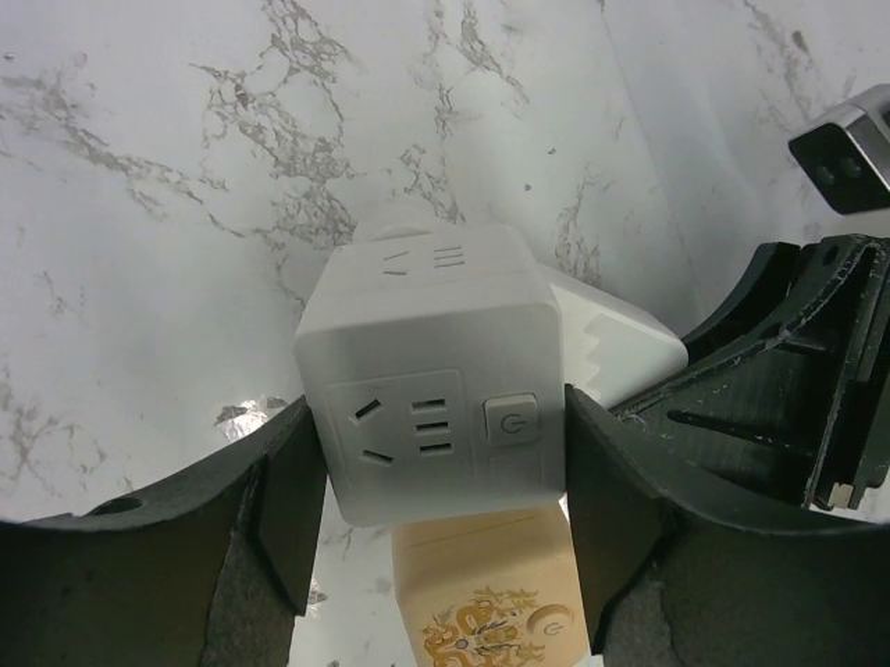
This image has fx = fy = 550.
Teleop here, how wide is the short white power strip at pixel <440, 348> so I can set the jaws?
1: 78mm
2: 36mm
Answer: 1
